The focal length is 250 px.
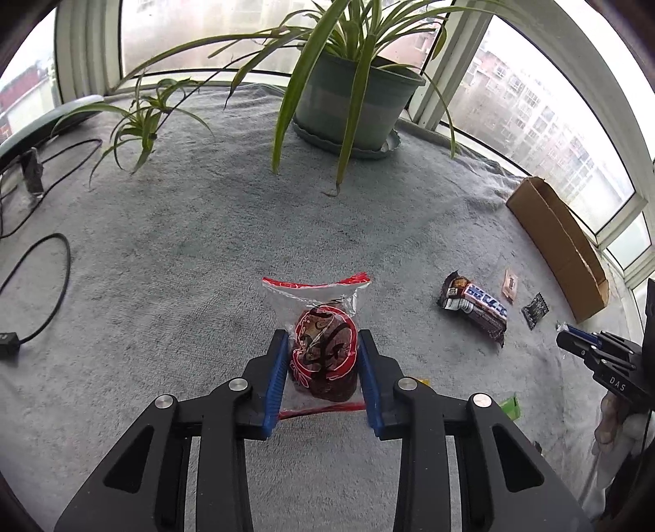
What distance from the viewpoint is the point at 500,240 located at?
26.4cm

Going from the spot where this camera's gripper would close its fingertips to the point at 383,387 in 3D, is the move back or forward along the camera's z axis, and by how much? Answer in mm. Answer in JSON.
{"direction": "back", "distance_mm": 56}

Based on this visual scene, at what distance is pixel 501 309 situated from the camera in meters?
0.18

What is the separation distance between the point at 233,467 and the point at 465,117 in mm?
566

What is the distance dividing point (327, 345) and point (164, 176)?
0.718 feet

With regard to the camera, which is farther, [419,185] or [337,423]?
[419,185]

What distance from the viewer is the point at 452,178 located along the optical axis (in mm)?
310

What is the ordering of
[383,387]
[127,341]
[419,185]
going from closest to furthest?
[383,387] < [127,341] < [419,185]

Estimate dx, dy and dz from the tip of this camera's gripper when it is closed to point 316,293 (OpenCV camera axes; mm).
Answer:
(-3, -24, 3)

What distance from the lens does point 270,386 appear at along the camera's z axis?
2.96 inches

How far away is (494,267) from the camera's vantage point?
0.23 meters

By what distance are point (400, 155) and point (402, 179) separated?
0.192 feet

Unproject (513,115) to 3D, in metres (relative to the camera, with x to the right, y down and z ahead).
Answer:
(0.390, -0.322, 0.328)

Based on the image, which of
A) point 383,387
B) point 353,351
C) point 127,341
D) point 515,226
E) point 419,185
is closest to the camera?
point 383,387

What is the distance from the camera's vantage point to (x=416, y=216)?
0.779 ft

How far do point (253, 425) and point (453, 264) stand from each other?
0.22 meters

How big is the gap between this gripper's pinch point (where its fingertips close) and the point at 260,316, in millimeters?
44

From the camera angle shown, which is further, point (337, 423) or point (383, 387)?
point (337, 423)

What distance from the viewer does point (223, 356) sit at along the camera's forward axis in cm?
13.4

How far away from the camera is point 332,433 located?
0.12m

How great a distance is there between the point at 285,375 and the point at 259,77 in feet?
1.50

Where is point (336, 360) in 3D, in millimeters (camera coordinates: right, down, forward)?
(5, 35, 95)

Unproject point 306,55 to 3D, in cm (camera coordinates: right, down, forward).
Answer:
(-1.1, -14.6, 12.3)

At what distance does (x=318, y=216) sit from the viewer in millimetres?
207

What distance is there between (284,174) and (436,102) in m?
0.30

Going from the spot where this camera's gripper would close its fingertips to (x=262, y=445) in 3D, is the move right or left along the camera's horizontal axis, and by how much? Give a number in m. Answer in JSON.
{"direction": "left", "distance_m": 0.033}

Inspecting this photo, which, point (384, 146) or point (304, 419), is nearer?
point (304, 419)
